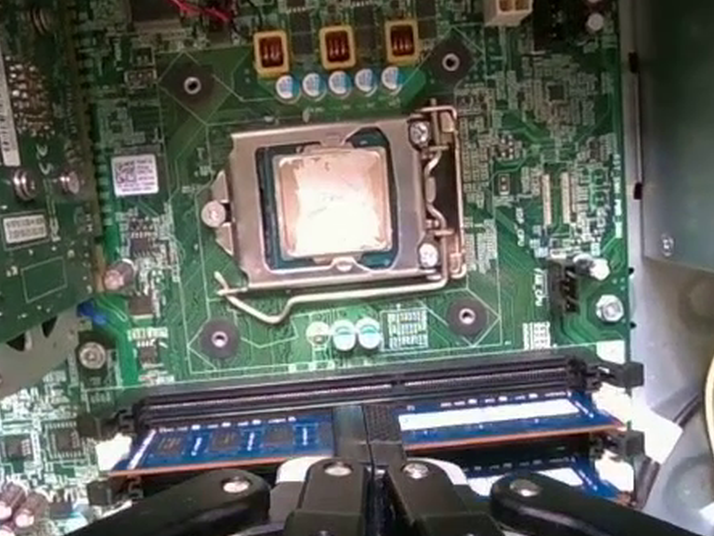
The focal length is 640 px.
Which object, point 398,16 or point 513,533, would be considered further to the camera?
point 398,16

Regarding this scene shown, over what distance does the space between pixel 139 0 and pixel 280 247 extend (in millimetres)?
81

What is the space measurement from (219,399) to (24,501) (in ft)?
0.23

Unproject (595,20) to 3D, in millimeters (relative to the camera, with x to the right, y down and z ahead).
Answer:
(65, -68, 176)

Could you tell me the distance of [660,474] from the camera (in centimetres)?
21.8

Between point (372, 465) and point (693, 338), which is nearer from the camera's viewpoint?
point (372, 465)

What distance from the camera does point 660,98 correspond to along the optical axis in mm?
188

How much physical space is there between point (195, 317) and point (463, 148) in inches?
3.72

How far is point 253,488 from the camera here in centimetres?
11.2

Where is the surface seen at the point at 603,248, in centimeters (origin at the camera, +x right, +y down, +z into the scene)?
(7.4, -0.6, 19.6)

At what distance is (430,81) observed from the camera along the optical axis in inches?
7.27

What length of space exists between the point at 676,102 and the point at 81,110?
16.6 centimetres

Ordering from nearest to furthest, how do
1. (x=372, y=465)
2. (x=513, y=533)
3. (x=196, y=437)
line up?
1. (x=513, y=533)
2. (x=372, y=465)
3. (x=196, y=437)

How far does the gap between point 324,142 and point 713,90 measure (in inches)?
3.97

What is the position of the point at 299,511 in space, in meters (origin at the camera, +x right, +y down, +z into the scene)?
(-0.009, 0.039, 0.102)

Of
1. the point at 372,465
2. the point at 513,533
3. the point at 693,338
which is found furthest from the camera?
the point at 693,338

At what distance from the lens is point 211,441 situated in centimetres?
17.7

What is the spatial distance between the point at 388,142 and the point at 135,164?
0.07 meters

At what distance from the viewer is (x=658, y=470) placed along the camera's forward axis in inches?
8.16

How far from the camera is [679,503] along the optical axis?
22.1 cm

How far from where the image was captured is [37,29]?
0.487 ft

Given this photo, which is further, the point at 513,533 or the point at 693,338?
the point at 693,338

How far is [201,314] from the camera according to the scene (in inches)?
7.45
